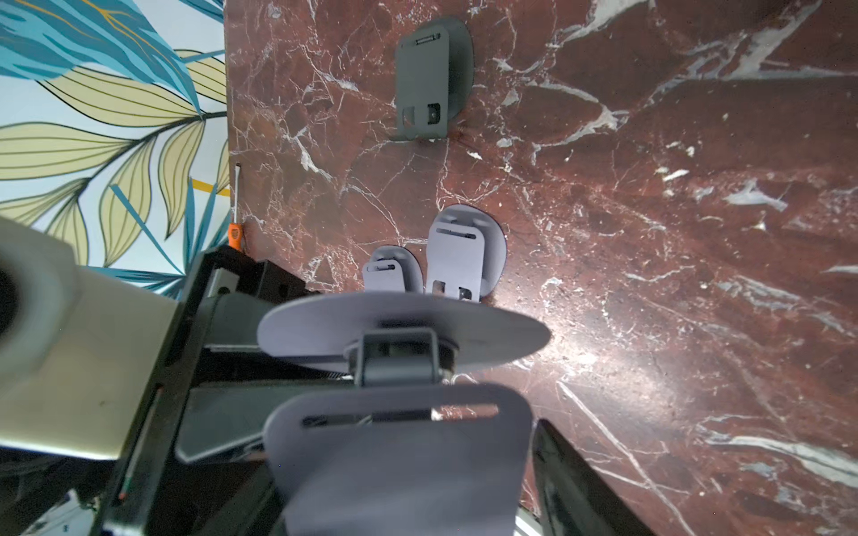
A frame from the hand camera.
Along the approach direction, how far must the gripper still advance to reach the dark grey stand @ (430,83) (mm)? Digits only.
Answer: 238
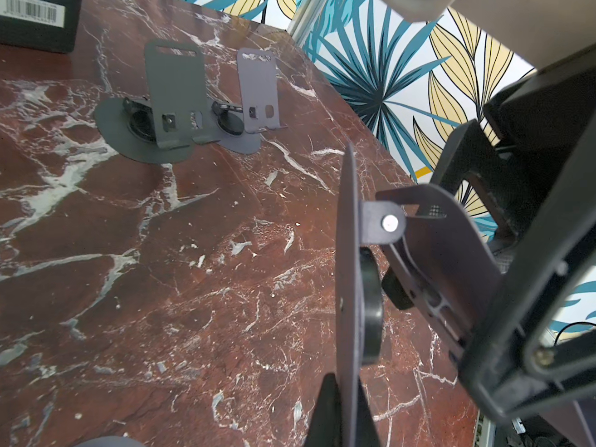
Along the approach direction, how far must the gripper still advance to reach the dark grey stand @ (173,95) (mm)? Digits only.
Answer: 221
